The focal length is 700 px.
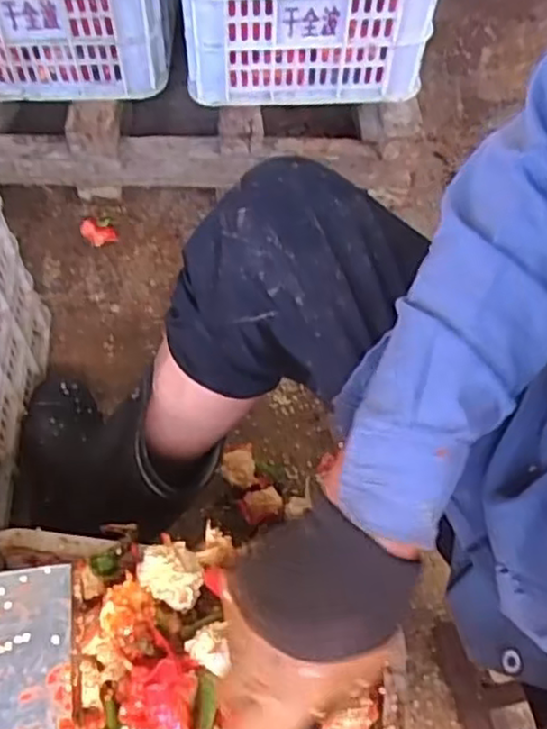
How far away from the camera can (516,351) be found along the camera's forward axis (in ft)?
1.372

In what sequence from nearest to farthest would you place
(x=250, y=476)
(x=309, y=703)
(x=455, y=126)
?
1. (x=309, y=703)
2. (x=250, y=476)
3. (x=455, y=126)

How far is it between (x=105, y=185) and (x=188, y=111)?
26.6 cm

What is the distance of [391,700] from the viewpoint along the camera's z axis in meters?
0.513

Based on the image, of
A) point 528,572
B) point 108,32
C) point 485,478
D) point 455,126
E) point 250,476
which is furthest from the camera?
point 455,126

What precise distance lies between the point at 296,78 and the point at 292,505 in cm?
60.5

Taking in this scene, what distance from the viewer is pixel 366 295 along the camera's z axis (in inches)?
21.30

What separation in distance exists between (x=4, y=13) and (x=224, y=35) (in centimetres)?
30.6

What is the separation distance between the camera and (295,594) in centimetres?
39.5

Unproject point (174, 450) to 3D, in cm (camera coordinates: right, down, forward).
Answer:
(-9.7, 8.3, 67.5)

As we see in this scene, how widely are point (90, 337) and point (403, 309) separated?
65.4 cm

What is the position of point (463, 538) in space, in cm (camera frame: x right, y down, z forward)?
(12.8, 11.7, 49.4)

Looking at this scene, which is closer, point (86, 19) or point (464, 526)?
point (464, 526)

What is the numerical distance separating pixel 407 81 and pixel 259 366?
607 millimetres

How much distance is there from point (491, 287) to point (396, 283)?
141 millimetres

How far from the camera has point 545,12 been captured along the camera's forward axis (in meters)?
1.431

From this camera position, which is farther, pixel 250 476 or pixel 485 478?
pixel 250 476

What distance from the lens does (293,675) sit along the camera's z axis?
36.9cm

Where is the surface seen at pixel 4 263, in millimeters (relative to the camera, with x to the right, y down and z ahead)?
(-329, -123, 818)

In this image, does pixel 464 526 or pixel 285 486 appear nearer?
pixel 464 526

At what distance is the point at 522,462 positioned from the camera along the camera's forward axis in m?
0.483

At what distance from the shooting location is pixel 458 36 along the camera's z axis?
1.403 m

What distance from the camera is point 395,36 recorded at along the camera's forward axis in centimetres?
93.9
